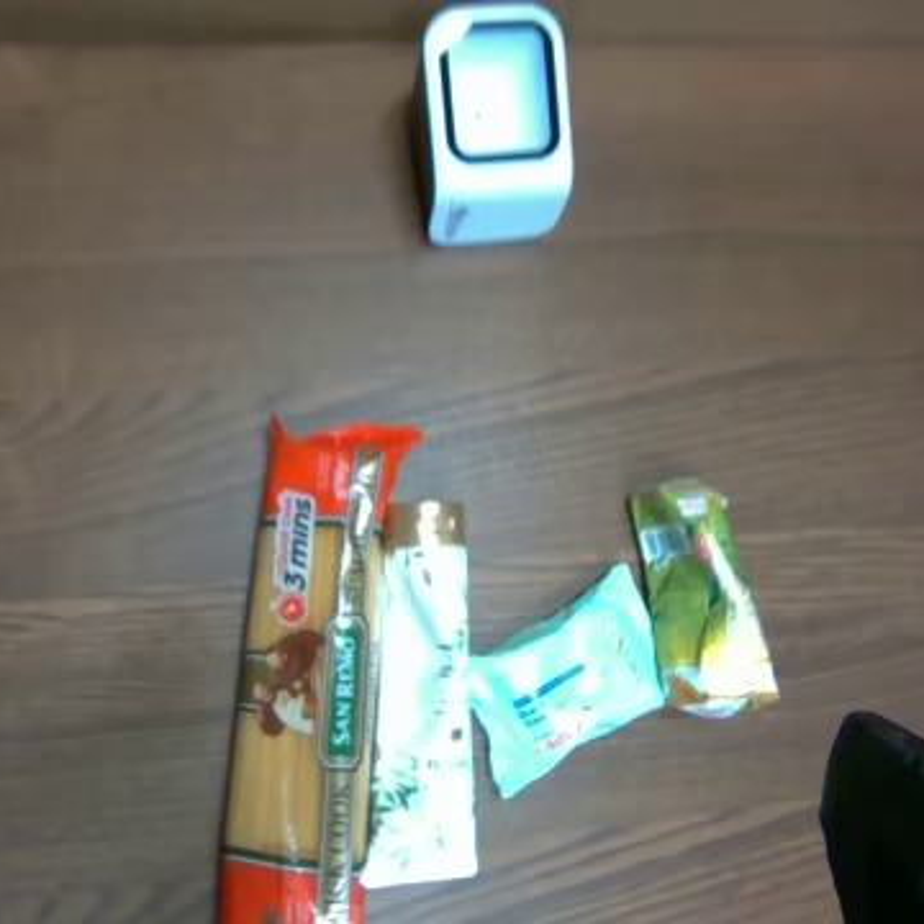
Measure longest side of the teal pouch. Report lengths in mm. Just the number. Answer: 117
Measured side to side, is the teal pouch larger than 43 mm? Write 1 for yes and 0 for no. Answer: 1
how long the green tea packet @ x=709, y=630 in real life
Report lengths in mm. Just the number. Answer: 134
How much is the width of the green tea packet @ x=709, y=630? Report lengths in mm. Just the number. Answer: 56
